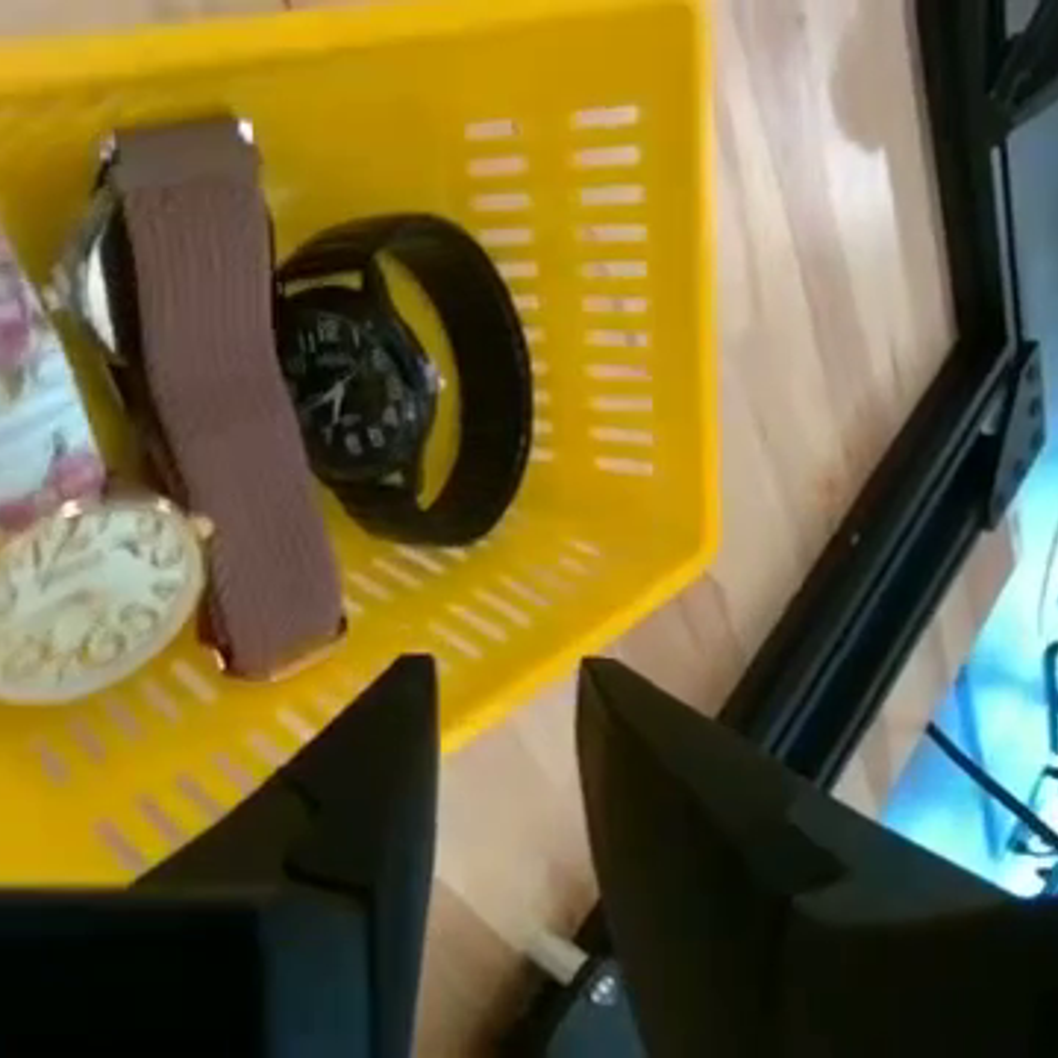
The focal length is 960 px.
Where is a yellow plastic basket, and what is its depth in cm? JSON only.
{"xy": [506, 116], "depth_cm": 18.5}
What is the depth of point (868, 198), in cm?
33.0
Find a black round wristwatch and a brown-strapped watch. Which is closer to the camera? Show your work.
Black round wristwatch: pixel (354, 362), depth: about 17.2 cm
Brown-strapped watch: pixel (166, 274), depth: about 14.1 cm
Comparison: 14.1 < 17.2
Closer to the camera: brown-strapped watch
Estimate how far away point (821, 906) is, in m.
0.056
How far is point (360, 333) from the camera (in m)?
0.170
